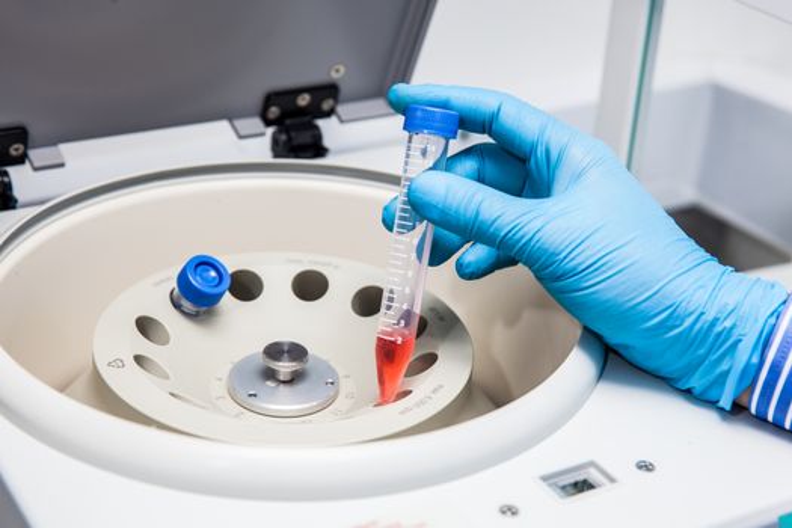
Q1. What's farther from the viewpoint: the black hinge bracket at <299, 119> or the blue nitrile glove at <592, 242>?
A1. the black hinge bracket

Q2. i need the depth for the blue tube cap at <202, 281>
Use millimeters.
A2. ~716 mm

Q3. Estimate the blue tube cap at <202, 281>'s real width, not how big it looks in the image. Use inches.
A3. ~1 in

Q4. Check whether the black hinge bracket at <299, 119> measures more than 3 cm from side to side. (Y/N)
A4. Y

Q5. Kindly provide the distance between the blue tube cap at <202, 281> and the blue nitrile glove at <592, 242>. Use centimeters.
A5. ~18 cm

